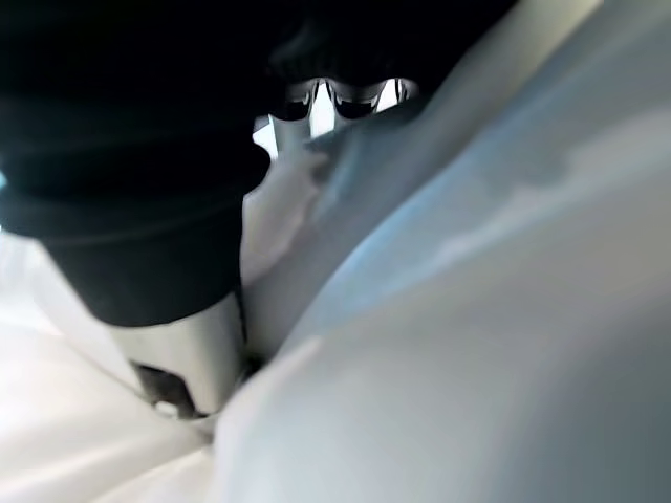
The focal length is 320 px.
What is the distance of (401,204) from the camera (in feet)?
0.39

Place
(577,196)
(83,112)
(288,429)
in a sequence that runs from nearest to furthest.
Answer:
(83,112), (577,196), (288,429)

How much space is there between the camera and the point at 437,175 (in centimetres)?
10.5

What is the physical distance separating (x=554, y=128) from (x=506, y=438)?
0.09 meters

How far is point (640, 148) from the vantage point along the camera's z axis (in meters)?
0.08

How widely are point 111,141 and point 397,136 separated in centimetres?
7.9

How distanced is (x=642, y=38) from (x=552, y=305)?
85 millimetres

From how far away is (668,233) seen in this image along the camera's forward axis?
77mm

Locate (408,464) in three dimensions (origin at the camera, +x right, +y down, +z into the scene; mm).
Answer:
(17, 42, 66)

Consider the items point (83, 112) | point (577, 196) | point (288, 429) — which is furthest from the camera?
point (288, 429)

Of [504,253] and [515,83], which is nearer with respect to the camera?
[504,253]

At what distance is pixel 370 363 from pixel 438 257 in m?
0.04

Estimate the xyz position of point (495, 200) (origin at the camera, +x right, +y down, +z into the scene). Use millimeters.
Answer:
(52, -20, 99)

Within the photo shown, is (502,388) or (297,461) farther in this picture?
(297,461)

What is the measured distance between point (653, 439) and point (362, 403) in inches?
2.48

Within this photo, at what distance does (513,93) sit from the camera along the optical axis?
0.10m

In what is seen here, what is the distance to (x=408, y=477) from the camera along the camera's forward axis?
0.07 metres

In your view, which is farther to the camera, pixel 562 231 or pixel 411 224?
pixel 411 224

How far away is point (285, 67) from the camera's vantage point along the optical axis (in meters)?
0.06

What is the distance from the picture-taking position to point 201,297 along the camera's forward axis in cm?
9.7

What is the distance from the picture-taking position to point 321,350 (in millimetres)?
88

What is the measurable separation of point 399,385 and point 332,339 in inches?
0.80

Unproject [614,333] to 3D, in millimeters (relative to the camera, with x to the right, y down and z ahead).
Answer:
(55, 14, 60)
